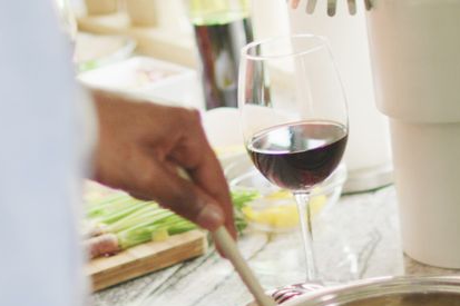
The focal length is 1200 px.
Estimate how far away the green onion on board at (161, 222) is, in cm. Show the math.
Edge pixels: (87, 220), (245, 216)
True size ≈ 18.8 cm
Size in the image = sqrt((245 - 87)^2 + (220 - 216)^2) = 158 px
Distance from the camera = focal length * true size / size in the image = 1200 * 18.8 / 158 = 142.8 cm
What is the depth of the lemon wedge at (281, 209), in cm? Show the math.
Edge pixels: (244, 208), (324, 208)
True size ≈ 9.4 cm
Size in the image = 324 - 244 = 80 px
Distance from the camera = focal length * true size / size in the image = 1200 * 9.4 / 80 = 141.0 cm
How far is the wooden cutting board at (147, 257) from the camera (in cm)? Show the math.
Edge pixels: (89, 278), (207, 240)
True size ≈ 14.2 cm
Size in the image = sqrt((207 - 89)^2 + (278 - 240)^2) = 124 px
Distance from the camera = focal length * true size / size in the image = 1200 * 14.2 / 124 = 137.4 cm
